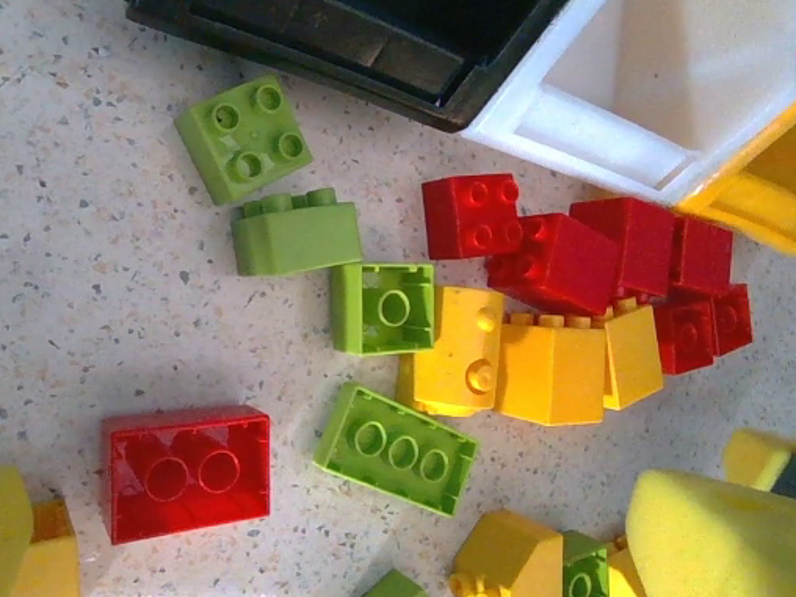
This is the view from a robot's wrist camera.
To line the red brick at (188, 472) up vertically with the green brick at (397, 448) in the picture, must the red brick at (188, 472) slide to the right?
1. yes
2. no
Answer: 1. yes
Is the green brick at (397, 448) the wrong answer to 'which is more to the left in this image, the green brick at (397, 448) or the red brick at (188, 472)?'
1. yes
2. no
Answer: 1. yes
